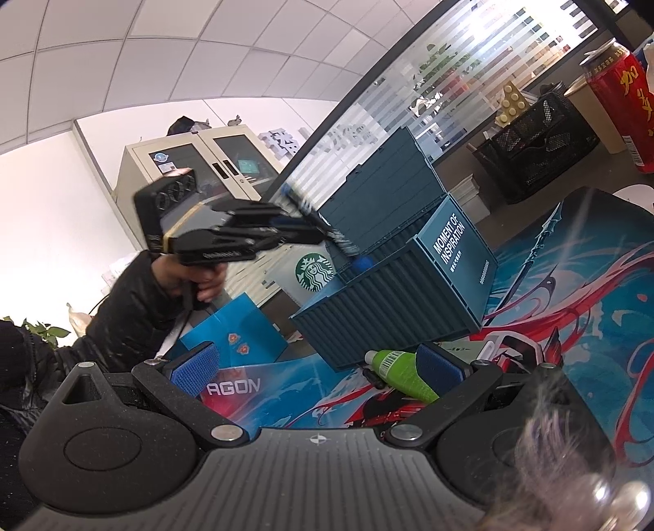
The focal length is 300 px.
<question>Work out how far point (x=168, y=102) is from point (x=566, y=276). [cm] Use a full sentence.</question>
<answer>The real-world distance between point (x=168, y=102) and point (x=566, y=276) is approximately 283.2 centimetres.</answer>
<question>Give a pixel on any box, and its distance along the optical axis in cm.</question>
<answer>(x=409, y=294), 25.0 centimetres</answer>
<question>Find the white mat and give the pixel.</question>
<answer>I don't see any white mat in this image.</answer>
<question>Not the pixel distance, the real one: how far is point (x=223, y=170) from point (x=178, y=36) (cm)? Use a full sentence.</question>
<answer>Measured in 3D, the distance from point (x=223, y=170) to point (x=178, y=36) is 128.0 centimetres.</answer>
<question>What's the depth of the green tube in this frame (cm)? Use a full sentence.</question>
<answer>The image puts the green tube at a depth of 23.5 centimetres.</answer>
